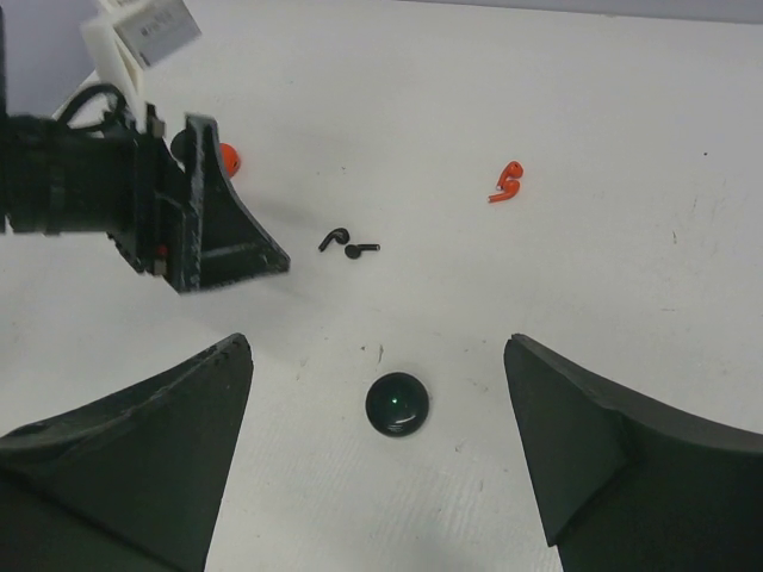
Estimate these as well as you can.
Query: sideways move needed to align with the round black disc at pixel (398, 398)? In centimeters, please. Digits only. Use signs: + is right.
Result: +1.3
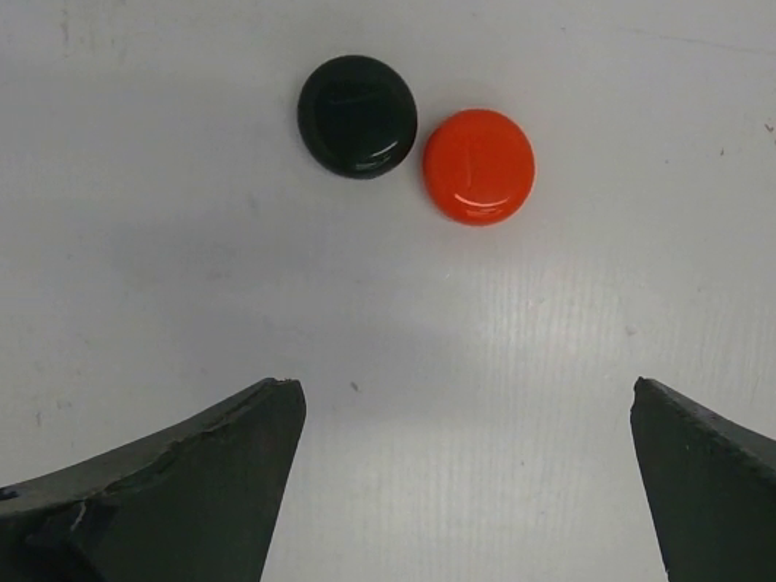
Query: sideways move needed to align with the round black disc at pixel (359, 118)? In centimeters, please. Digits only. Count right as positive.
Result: -4.3
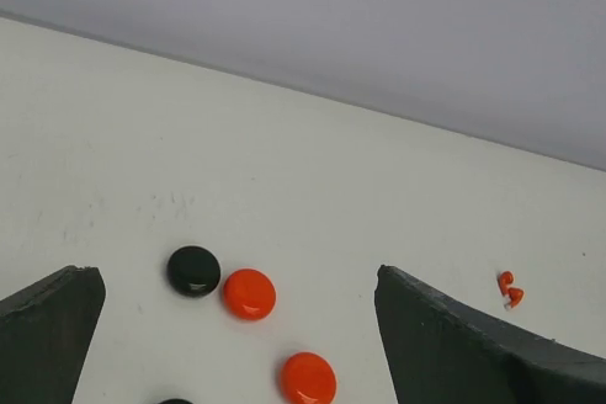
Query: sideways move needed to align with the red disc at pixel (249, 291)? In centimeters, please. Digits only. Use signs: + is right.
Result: +1.3
